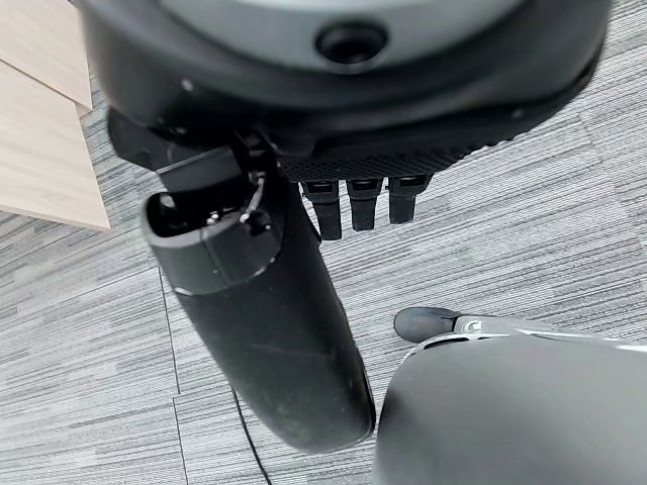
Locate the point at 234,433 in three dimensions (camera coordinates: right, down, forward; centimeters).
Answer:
(-19.6, 40.3, 67.7)

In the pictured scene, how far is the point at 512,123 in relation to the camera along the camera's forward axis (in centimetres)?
5.8

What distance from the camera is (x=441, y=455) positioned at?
0.10m

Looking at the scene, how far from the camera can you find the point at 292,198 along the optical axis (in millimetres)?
77

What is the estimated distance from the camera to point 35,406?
2.830 ft

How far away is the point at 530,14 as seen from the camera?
44 mm

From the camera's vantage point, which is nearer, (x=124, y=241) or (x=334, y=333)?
(x=334, y=333)

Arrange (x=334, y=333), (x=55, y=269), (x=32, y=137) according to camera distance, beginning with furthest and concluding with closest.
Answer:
(x=55, y=269) > (x=32, y=137) > (x=334, y=333)

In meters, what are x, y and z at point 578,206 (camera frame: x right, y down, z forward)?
(0.454, -0.081, 0.542)

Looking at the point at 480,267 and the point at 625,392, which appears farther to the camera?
the point at 480,267

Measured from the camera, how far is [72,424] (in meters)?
0.81

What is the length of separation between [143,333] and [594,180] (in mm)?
1026

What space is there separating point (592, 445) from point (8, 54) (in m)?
1.18

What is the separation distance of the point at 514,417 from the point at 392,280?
522 millimetres

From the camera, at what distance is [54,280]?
90.3 centimetres

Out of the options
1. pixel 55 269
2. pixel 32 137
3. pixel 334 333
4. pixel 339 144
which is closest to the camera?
pixel 339 144

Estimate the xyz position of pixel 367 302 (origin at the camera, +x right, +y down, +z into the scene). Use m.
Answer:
(0.092, 0.103, 0.625)

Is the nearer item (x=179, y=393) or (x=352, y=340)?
(x=352, y=340)

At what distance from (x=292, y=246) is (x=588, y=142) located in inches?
27.80

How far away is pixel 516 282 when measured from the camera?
1.817ft

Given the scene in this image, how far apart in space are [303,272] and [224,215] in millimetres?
26

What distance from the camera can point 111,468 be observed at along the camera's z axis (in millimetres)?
756

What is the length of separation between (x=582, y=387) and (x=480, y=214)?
1.763 feet
